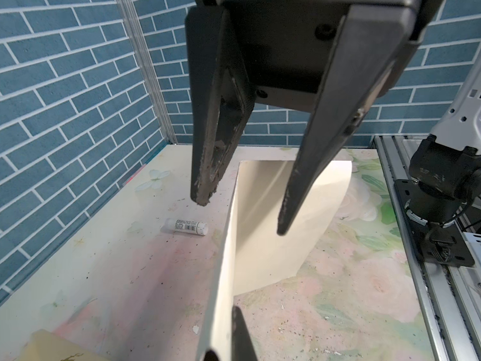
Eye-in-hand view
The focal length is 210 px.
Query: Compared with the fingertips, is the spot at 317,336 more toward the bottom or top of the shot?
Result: bottom
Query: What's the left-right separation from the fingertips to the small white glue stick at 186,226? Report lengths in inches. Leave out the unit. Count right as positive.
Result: -3.3
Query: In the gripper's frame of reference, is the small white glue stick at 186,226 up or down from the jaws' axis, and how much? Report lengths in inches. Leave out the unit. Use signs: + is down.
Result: 7.3
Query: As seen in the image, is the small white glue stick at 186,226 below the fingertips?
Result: no
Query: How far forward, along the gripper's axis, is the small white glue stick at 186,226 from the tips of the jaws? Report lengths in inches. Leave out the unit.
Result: 13.0
